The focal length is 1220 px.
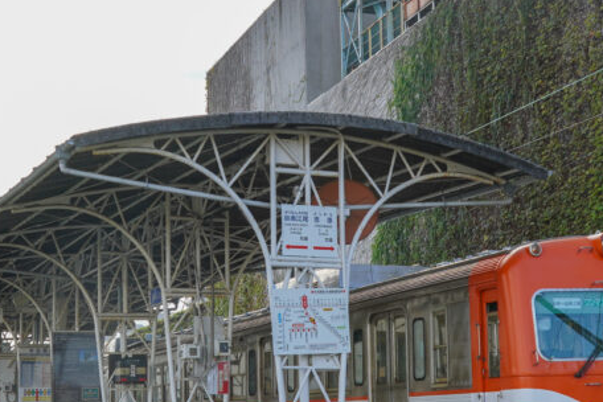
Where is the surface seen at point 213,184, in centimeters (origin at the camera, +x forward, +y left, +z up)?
(1724, 123, 23)

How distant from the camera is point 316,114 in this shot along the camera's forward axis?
13.8 meters

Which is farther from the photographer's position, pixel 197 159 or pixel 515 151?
pixel 515 151

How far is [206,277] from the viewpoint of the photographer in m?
26.2

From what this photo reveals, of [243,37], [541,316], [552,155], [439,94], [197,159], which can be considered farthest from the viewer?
[243,37]

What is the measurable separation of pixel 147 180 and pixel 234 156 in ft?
4.51

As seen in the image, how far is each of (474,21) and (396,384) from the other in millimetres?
10441

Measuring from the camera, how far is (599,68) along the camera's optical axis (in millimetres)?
19731

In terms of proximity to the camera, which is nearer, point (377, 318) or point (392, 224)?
point (377, 318)

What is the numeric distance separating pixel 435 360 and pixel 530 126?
26.3ft

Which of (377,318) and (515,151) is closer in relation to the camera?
(377,318)

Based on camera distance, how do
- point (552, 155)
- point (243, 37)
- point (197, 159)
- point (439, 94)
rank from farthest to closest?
point (243, 37) → point (439, 94) → point (552, 155) → point (197, 159)

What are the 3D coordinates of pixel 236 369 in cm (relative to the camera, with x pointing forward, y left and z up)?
(2196, 117, -302)

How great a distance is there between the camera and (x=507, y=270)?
1312cm

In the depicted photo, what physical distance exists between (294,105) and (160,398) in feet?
40.4

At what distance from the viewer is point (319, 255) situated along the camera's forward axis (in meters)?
13.9

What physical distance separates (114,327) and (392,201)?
15.8 metres

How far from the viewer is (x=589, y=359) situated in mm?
12832

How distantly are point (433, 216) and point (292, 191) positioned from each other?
7343 mm

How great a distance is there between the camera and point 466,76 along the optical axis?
79.2 feet

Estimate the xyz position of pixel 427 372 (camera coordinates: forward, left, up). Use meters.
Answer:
(14.81, -1.53, -2.08)

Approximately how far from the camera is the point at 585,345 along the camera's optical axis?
42.5ft

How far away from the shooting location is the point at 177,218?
709 inches
